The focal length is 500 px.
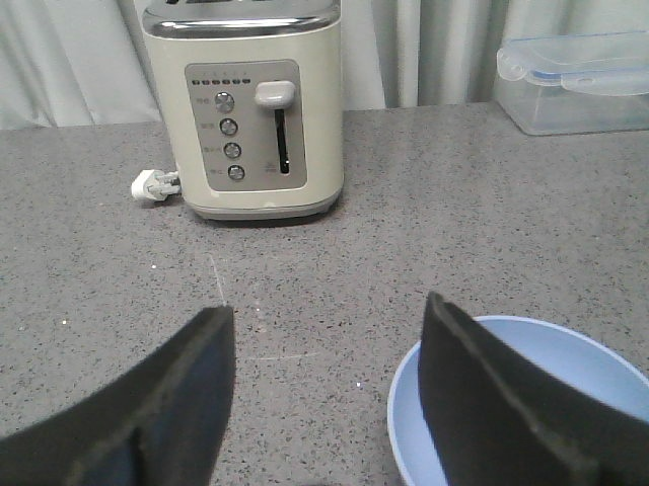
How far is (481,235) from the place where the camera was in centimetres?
43.5

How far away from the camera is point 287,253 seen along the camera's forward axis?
1.396 feet

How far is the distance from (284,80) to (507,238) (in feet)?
0.755

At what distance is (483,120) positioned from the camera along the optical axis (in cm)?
61.8

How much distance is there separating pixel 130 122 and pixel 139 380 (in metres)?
0.638

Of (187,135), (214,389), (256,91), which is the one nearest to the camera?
(214,389)

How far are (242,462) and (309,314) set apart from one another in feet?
0.376

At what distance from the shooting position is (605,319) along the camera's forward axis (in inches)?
13.87

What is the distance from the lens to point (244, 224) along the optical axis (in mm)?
462

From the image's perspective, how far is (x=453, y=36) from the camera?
2.055 feet

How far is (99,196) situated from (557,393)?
51.2 centimetres

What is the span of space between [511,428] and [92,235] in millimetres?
453

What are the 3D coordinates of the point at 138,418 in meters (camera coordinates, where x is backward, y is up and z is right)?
(-0.070, -0.028, -0.026)

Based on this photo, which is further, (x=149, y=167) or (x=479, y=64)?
(x=479, y=64)

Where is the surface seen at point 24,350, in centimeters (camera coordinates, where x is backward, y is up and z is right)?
(-35.1, -9.1, -21.0)

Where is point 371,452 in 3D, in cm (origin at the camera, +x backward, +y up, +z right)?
(-28.1, -13.0, 2.6)

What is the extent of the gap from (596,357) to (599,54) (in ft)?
1.559

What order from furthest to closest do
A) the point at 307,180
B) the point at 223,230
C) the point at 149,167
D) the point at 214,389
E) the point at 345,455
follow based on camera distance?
the point at 149,167, the point at 223,230, the point at 307,180, the point at 345,455, the point at 214,389

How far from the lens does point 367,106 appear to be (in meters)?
0.664

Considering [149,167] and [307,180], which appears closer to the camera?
[307,180]

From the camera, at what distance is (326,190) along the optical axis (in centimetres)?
43.9

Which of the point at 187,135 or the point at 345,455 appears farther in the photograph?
the point at 187,135

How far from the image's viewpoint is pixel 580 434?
67mm
